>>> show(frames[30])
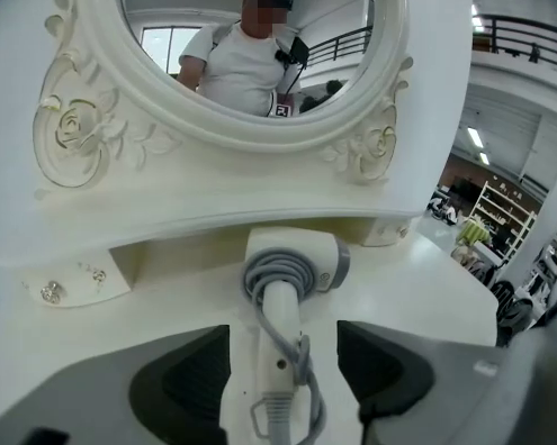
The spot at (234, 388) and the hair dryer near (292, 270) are five inches apart.
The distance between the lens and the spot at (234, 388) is four inches.
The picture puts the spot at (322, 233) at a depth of eight inches.
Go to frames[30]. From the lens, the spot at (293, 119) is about ten inches away.
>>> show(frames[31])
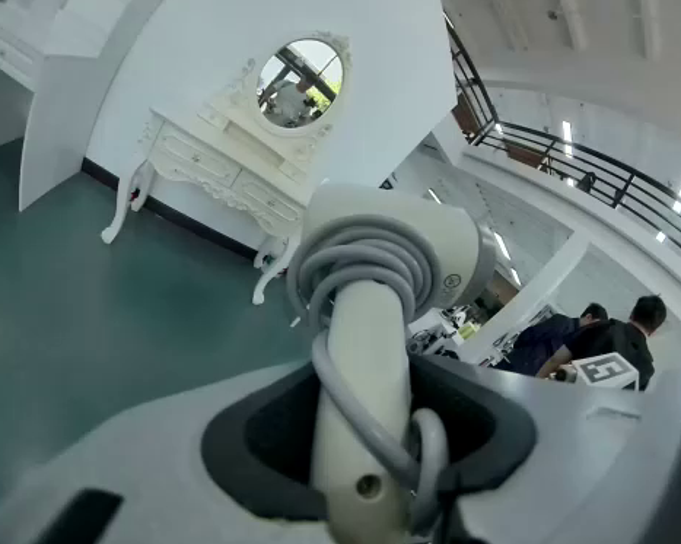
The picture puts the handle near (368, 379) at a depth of three inches.
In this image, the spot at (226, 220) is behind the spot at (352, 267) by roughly fifty-six inches.
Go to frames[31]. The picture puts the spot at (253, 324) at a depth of fifty-two inches.
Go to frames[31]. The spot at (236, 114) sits thirty-nine inches from the camera.
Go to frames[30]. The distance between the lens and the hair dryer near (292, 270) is six inches.
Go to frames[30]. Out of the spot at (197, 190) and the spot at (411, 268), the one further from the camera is the spot at (411, 268).
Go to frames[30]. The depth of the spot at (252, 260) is six inches.
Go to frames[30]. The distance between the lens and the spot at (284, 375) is three inches.
